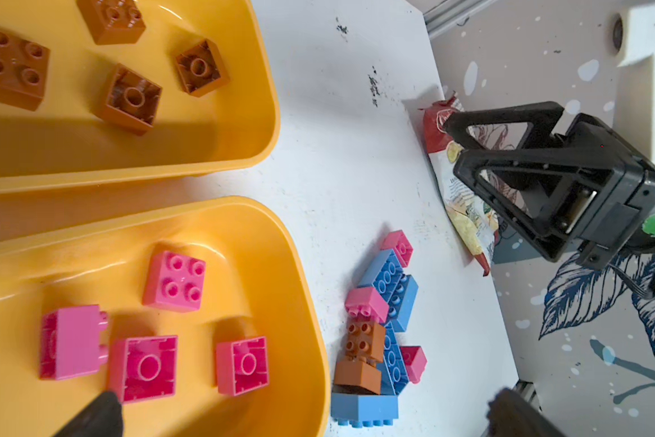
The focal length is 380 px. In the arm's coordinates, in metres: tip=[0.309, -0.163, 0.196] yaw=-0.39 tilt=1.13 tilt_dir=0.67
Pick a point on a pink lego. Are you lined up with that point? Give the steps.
Pink lego: pixel (72, 350)
Spot straight below the gripper: (72, 393)
Error right in the picture ≈ -0.014 m
Error up in the picture ≈ 0.019 m
Picture right, in the arm's axes = (cos(yaw), sin(yaw)) = (cos(-0.39), sin(-0.39)) = (0.925, -0.380)
Picture up, in the arm's axes = (-sin(yaw), cos(yaw)) = (0.380, 0.925)
Move = error right × picture right + error up × picture up = -0.014 × (0.925, -0.380) + 0.019 × (0.380, 0.925) = (-0.006, 0.023) m
Goal = tip + move = (0.309, -0.163) + (-0.006, 0.023) = (0.303, -0.140) m
Length of the move = √((-0.006)² + 0.023²) = 0.024 m
Lined up (within 0.02 m)? 0.024 ≥ 0.02, so no
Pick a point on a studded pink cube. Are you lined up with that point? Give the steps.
Studded pink cube: pixel (177, 273)
Spot straight below the gripper: (72, 393)
Error right in the picture ≈ 0.041 m
Error up in the picture ≈ 0.066 m
Picture right, in the arm's axes = (cos(yaw), sin(yaw)) = (cos(-0.39), sin(-0.39)) = (0.925, -0.380)
Picture up, in the arm's axes = (-sin(yaw), cos(yaw)) = (0.380, 0.925)
Move = error right × picture right + error up × picture up = 0.041 × (0.925, -0.380) + 0.066 × (0.380, 0.925) = (0.063, 0.045) m
Goal = tip + move = (0.309, -0.163) + (0.063, 0.045) = (0.372, -0.118) m
Length of the move = √(0.063² + 0.045²) = 0.077 m
Lined up (within 0.02 m)? 0.077 ≥ 0.02, so no
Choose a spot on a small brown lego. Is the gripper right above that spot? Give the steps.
Small brown lego: pixel (12, 59)
Spot straight below the gripper: (72, 393)
Error right in the picture ≈ -0.075 m
Error up in the picture ≈ 0.157 m
Picture right, in the arm's axes = (cos(yaw), sin(yaw)) = (cos(-0.39), sin(-0.39)) = (0.925, -0.380)
Picture up, in the arm's axes = (-sin(yaw), cos(yaw)) = (0.380, 0.925)
Move = error right × picture right + error up × picture up = -0.075 × (0.925, -0.380) + 0.157 × (0.380, 0.925) = (-0.010, 0.174) m
Goal = tip + move = (0.309, -0.163) + (-0.010, 0.174) = (0.299, 0.011) m
Length of the move = √((-0.010)² + 0.174²) = 0.174 m
Lined up (within 0.02 m)? 0.174 ≥ 0.02, so no
